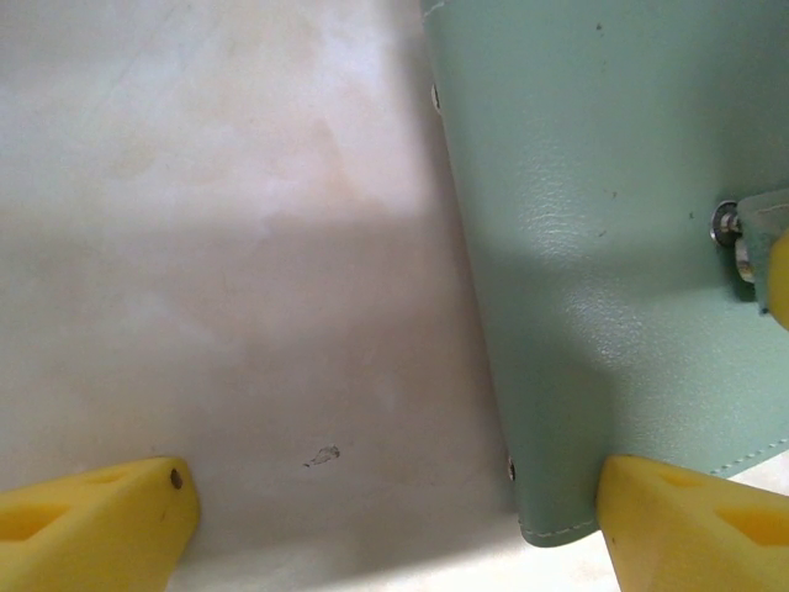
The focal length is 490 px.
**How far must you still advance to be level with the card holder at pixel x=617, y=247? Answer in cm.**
1.2 cm

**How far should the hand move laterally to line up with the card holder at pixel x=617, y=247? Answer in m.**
0.040 m right

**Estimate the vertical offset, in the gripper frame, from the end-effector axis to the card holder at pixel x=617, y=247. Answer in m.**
0.043 m up

